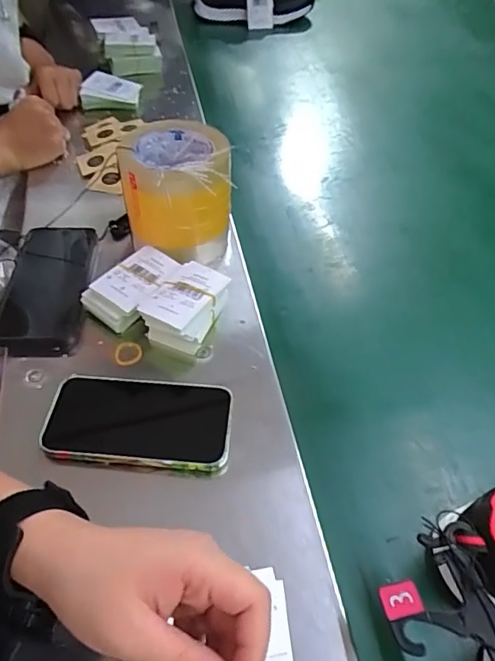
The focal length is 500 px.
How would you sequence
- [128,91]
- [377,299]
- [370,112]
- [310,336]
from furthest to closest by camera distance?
[370,112]
[128,91]
[377,299]
[310,336]

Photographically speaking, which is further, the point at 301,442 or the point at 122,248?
the point at 122,248

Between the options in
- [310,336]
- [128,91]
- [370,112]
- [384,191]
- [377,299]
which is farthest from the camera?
[370,112]

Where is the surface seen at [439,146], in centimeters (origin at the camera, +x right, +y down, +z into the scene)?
(27.8, -26.6, 73.3)

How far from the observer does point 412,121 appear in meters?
0.79

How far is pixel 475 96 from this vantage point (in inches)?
32.30

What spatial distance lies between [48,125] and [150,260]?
0.27 m

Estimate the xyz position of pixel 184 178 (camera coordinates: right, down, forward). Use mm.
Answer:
(-56, -137, 453)

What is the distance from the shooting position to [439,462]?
1.416ft

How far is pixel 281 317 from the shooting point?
20.63 inches

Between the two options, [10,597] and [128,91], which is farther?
[128,91]

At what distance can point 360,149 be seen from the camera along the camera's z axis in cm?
76.0

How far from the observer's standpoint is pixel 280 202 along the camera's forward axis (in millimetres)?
651

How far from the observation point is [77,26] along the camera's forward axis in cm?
111.7

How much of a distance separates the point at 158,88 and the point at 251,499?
695mm

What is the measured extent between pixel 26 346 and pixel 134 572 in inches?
11.57

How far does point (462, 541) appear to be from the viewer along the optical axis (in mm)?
321

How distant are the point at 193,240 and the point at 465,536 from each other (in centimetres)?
35.2

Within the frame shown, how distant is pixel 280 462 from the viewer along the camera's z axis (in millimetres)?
408

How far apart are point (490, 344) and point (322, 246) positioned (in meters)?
0.21

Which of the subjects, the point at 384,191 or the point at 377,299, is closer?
the point at 377,299

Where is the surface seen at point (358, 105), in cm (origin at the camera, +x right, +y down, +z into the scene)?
(18.3, -37.2, 83.5)

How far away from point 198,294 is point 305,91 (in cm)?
56.9
